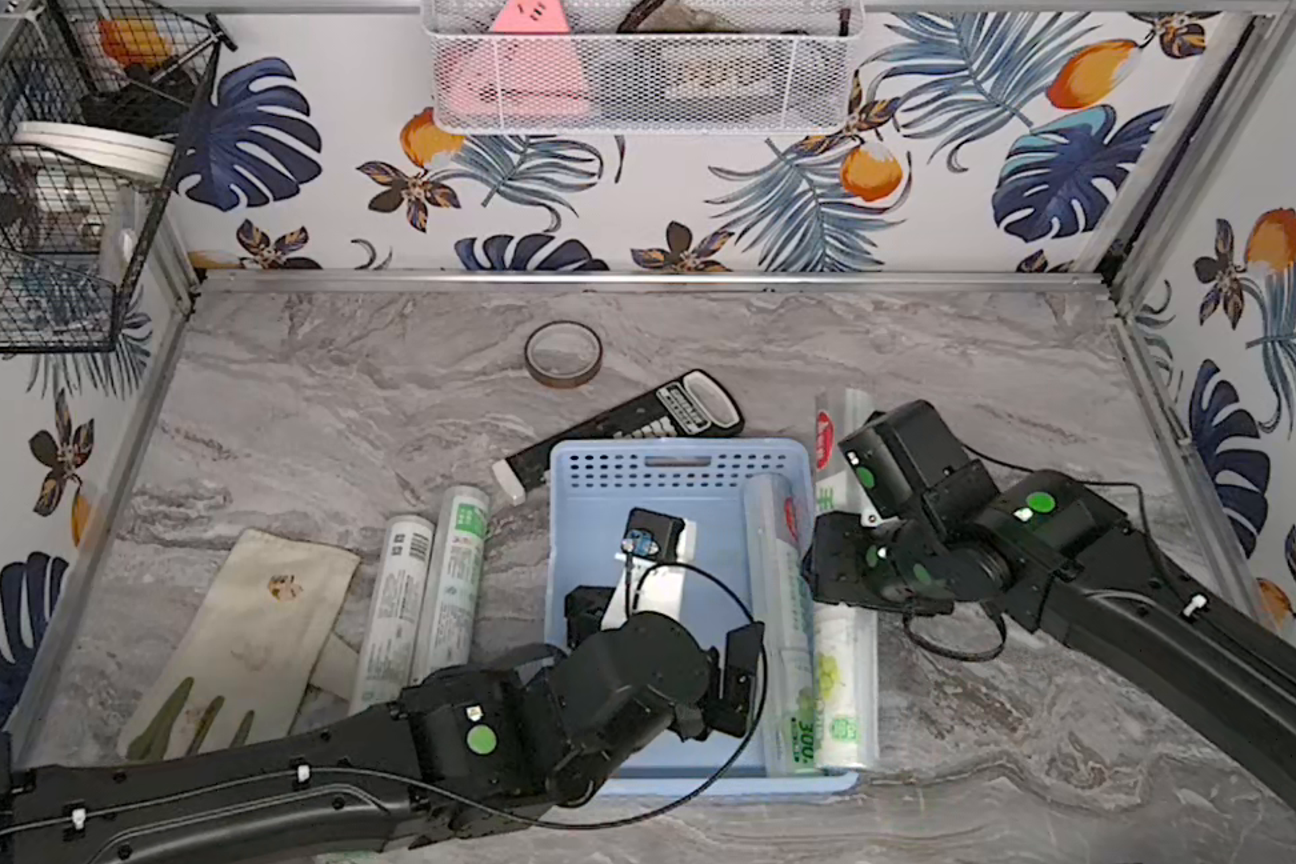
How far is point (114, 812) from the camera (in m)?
0.441
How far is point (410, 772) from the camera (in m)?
0.500
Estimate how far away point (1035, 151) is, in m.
1.148
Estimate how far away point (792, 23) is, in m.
0.950
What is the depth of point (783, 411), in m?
1.116
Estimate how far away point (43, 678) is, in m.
0.964
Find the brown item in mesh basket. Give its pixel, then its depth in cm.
(660, 10), 91.9 cm
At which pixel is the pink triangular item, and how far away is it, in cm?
(530, 68), 88.6 cm
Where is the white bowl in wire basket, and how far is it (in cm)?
(47, 158), 79.4 cm
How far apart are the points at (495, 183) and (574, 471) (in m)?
0.387
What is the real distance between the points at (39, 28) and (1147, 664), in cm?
100.2
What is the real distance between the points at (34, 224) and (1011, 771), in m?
1.045
